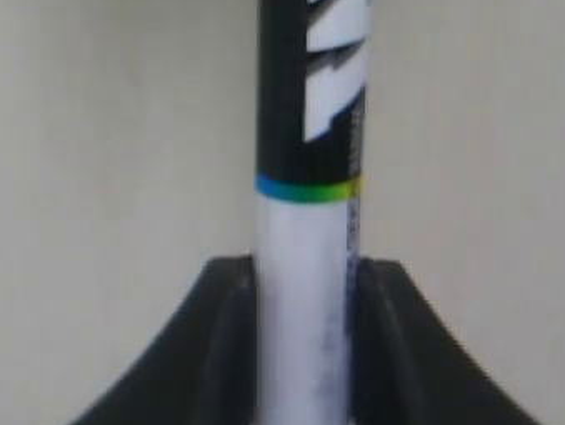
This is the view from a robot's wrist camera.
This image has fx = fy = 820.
Along the camera's viewing axis, the point at (x=207, y=229) is seven inches out.
Of the point at (x=105, y=267) and the point at (x=210, y=94), the shallower in depth is the point at (x=210, y=94).
The distance from the camera to the point at (x=337, y=57) is four inches.
The distance from the camera to the point at (x=139, y=72) comes out to seven inches.
